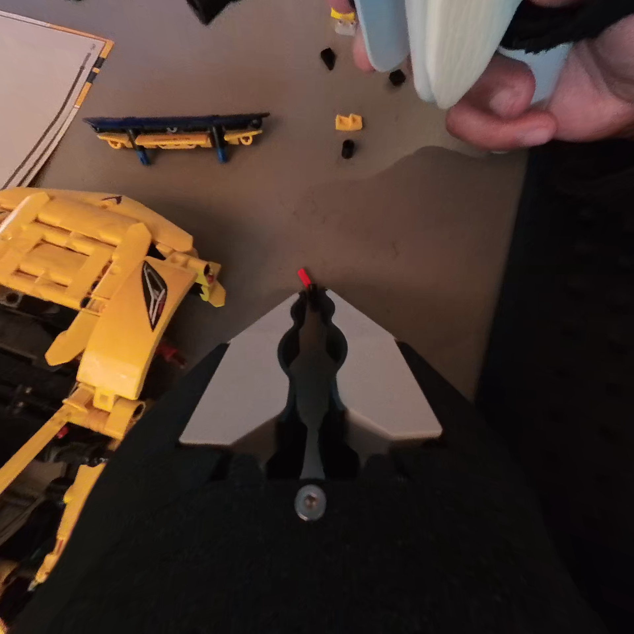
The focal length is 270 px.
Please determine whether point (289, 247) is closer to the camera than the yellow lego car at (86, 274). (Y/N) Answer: N.
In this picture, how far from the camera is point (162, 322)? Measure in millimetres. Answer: 103 mm from the camera.
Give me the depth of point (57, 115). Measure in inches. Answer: I'd say 6.8 in.
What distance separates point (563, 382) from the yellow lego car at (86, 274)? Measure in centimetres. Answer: Around 22.6 cm.
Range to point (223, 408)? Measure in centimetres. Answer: Close to 7.2 cm.
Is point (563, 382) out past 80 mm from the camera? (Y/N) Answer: Y.
